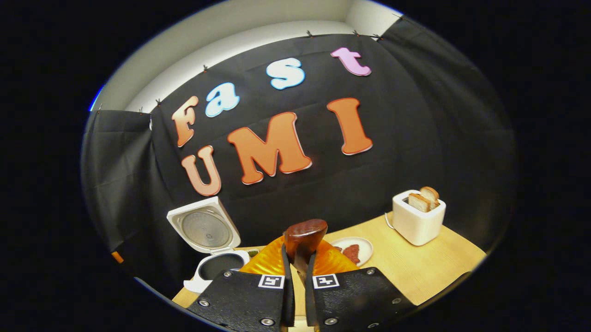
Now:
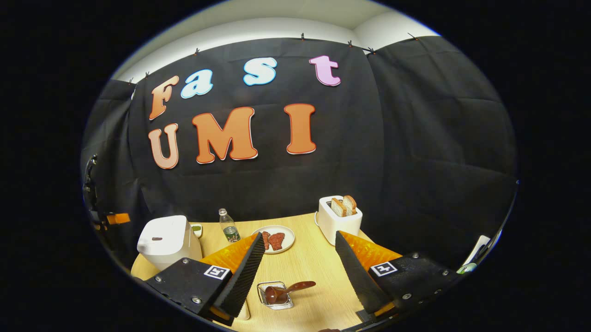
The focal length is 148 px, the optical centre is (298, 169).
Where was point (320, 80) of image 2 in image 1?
[351, 71]
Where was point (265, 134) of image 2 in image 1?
[314, 138]
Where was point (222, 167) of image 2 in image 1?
[273, 184]
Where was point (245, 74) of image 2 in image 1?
[271, 78]
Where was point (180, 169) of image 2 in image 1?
[226, 194]
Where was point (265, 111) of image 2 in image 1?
[307, 114]
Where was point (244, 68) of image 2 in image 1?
[266, 73]
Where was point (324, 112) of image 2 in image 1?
[367, 103]
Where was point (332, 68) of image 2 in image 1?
[356, 58]
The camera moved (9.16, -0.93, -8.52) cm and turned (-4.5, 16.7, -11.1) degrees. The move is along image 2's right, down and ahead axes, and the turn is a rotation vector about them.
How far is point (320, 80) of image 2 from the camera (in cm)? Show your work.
In image 1: (351, 71)
Lens distortion: too large to triangulate
Estimated depth ≈ 70.9 cm
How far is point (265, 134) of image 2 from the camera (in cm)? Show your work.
In image 1: (314, 138)
Lens distortion: too large to triangulate
Estimated depth ≈ 73.9 cm
